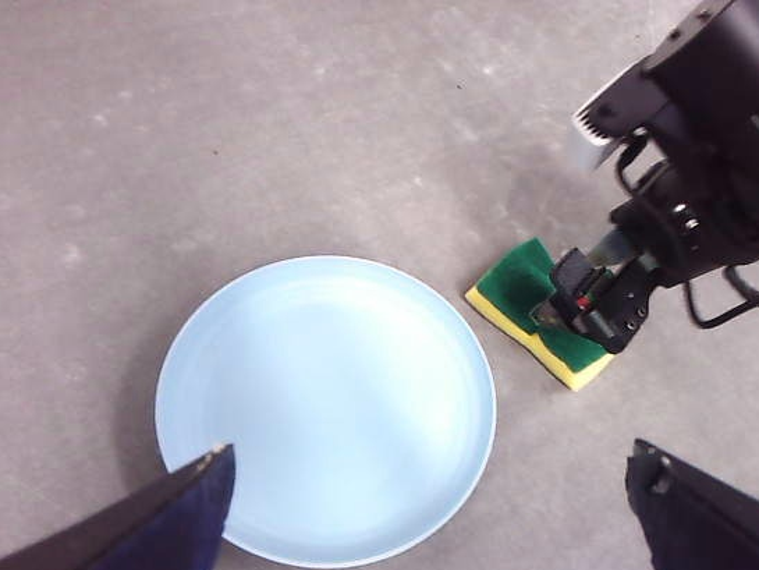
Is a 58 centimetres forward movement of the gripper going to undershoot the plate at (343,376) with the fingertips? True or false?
False
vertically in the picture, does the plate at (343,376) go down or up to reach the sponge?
up
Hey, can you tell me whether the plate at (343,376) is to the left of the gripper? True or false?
True
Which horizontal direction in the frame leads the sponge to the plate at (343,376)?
left
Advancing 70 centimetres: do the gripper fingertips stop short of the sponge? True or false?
False
